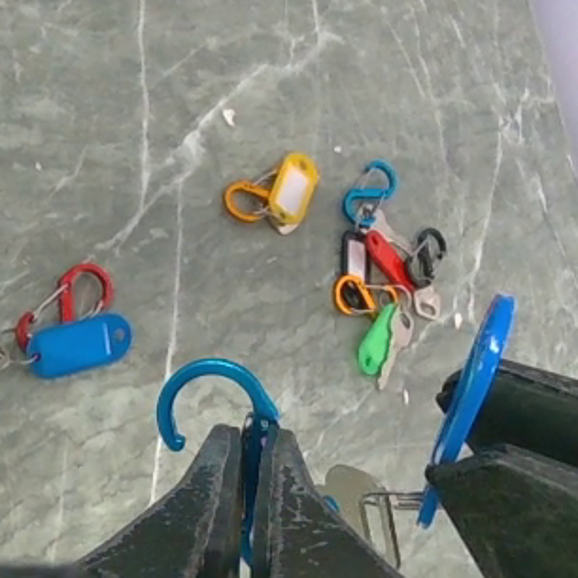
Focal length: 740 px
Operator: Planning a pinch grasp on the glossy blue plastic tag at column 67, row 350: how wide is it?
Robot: 2.0 cm
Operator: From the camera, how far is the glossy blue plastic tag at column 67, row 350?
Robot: 31.1 cm
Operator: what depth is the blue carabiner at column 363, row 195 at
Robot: 44.2 cm
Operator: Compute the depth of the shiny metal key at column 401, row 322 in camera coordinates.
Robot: 44.6 cm
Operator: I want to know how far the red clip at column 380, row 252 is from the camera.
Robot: 43.8 cm
